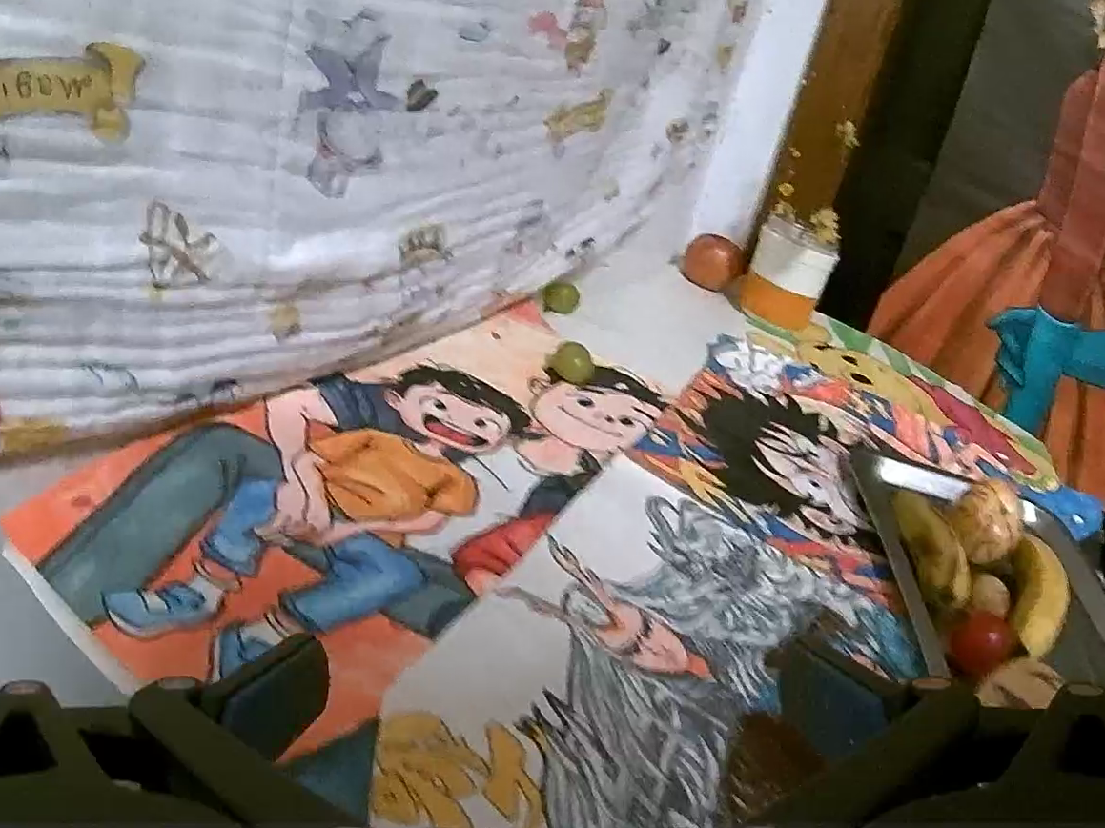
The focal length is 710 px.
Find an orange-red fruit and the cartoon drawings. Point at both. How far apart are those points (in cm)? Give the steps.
Orange-red fruit: pixel (709, 260), depth: about 71.4 cm
Cartoon drawings: pixel (317, 494), depth: about 27.8 cm
Gap across the image: about 34.9 cm
Depth gap = 71.4 - 27.8 = 43.6 cm
Straight-line distance = sqrt(gap across the image^2 + depth gap^2) = sqrt(34.9^2 + 43.6^2) = 55.8 cm
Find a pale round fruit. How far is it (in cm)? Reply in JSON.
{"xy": [989, 519], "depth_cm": 37.0}
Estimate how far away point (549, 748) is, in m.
0.205
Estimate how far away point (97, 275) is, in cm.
18.4
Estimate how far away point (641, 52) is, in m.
0.393
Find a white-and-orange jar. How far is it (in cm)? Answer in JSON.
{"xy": [788, 277], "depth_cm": 65.7}
